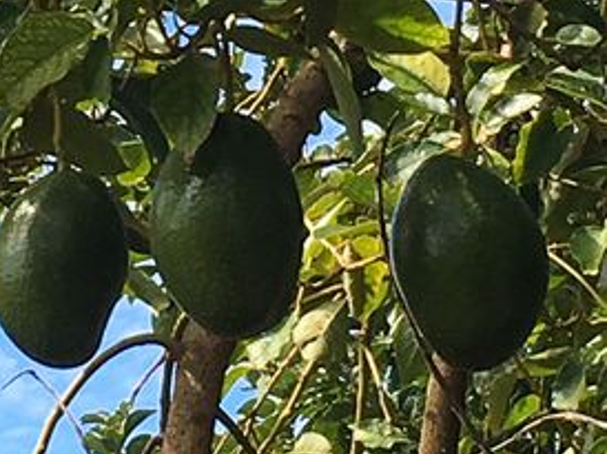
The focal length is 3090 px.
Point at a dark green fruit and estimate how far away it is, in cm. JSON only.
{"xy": [229, 229], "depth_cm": 169.6}
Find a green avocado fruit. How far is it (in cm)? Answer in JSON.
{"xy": [468, 262], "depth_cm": 170.4}
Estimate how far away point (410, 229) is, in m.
1.74
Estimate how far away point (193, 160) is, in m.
1.72
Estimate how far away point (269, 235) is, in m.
1.70
